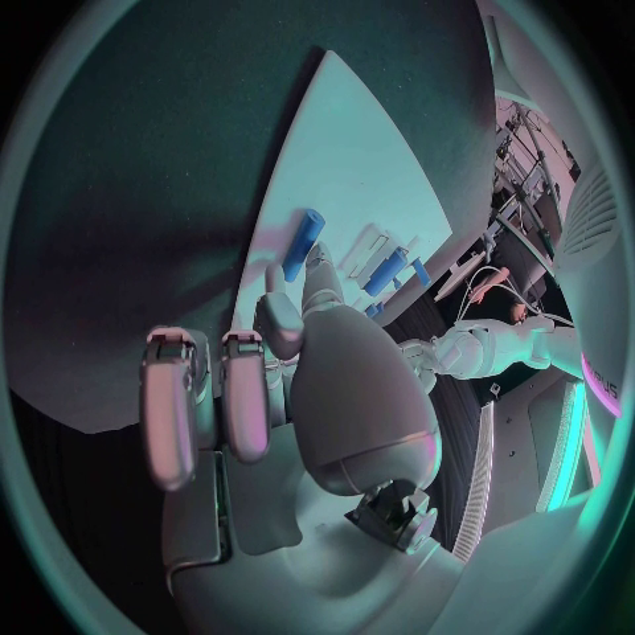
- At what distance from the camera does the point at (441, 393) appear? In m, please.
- around 1.554 m
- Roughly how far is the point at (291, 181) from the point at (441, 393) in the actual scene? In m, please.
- around 2.155 m
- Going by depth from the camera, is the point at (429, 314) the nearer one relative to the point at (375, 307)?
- no
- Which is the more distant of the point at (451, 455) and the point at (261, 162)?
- the point at (451, 455)
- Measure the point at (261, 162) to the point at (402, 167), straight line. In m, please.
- around 0.114 m
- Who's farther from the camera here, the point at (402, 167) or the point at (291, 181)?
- the point at (402, 167)
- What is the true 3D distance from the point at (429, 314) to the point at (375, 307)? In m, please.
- around 2.132 m
